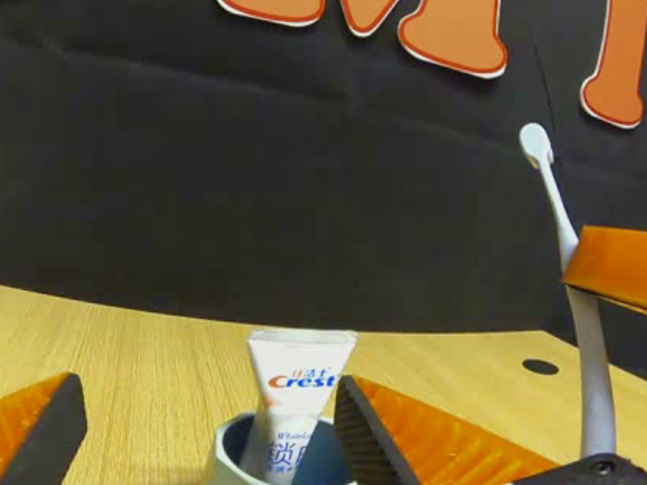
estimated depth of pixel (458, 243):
69 centimeters
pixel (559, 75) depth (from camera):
65 centimeters
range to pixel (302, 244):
62 centimeters
